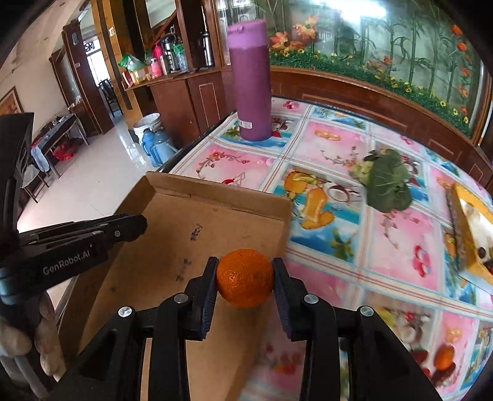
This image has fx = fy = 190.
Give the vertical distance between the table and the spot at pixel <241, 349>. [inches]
0.0 inches
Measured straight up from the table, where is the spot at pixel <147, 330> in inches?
4.5 inches
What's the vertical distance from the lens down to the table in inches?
7.4 inches
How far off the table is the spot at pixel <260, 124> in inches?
1.2 inches
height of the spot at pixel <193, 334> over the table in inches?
4.4 inches
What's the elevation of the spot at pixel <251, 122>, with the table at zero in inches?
1.4 inches
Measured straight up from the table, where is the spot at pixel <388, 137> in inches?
0.6 inches
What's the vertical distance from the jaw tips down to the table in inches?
2.5 inches
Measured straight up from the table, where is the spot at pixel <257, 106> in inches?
2.6 inches
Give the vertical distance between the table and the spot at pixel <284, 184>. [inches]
0.0 inches
